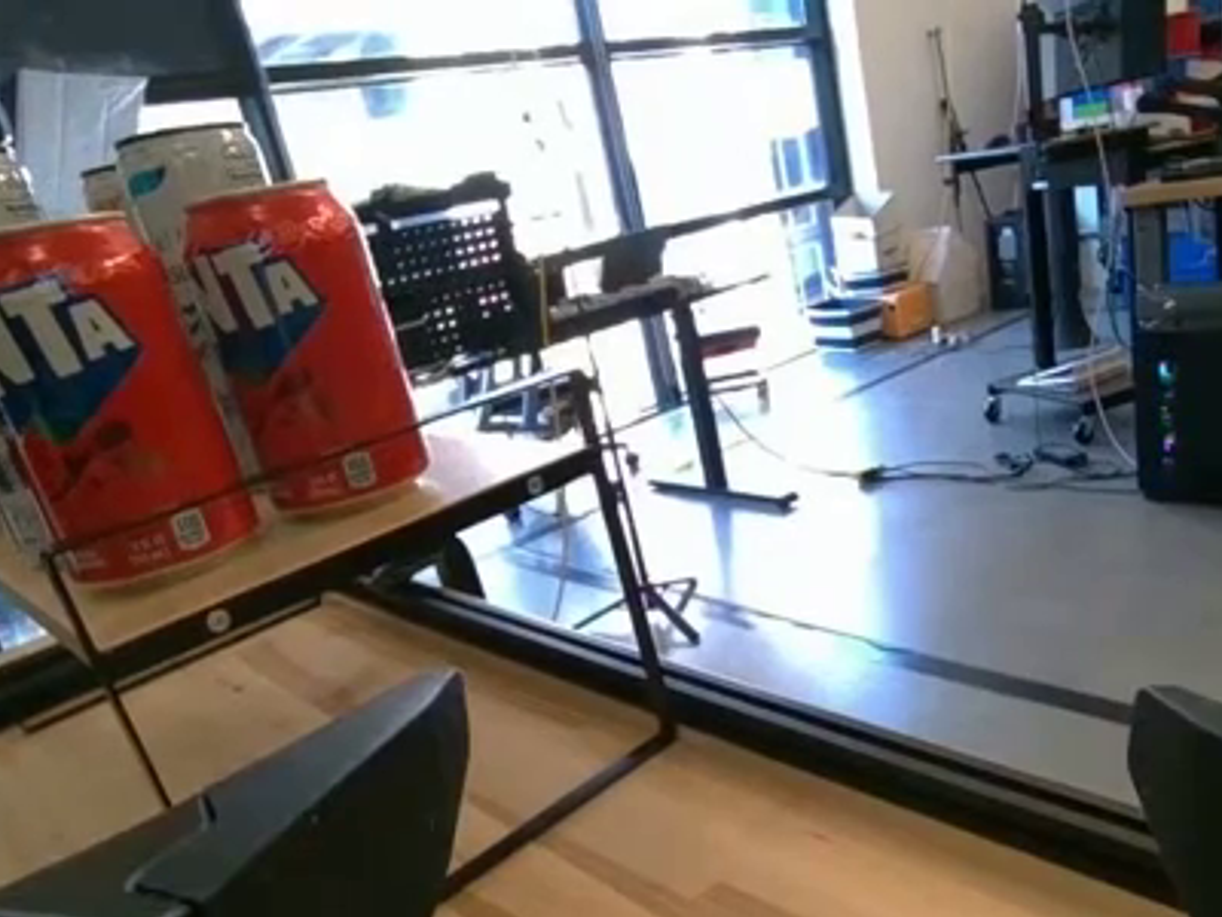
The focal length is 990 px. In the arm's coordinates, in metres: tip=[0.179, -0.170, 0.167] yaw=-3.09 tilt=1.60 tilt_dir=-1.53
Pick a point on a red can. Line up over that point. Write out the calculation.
Red can: at (62, 307)
Going straight down, the gripper lands: below the picture
Error right in the picture ≈ -0.215 m
Error up in the picture ≈ 0.222 m
Picture right, in the arm's axes = (cos(yaw), sin(yaw)) = (cos(-3.09), sin(-3.09)) = (-0.999, -0.052)
Picture up, in the arm's axes = (-sin(yaw), cos(yaw)) = (0.052, -0.999)
Move = error right × picture right + error up × picture up = -0.215 × (-0.999, -0.052) + 0.222 × (0.052, -0.999) = (0.226, -0.211) m
New position = tip + move = (0.179, -0.170) + (0.226, -0.211) = (0.405, -0.381) m
Distance to move = √(0.226² + (-0.211)²) = 0.309 m
Lined up before moving (within 0.02 m)? 0.309 ≥ 0.02, so no
